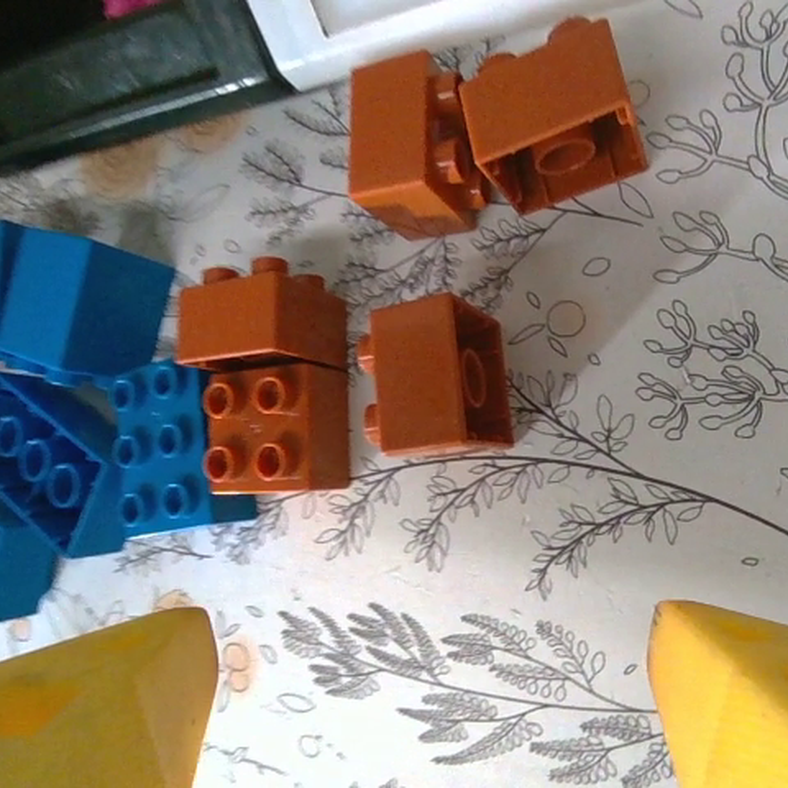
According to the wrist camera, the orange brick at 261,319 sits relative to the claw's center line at 2.4 cm up.
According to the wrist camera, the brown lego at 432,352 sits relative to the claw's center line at 2.4 cm up.
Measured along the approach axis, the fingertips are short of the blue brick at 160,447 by 8.0 cm.
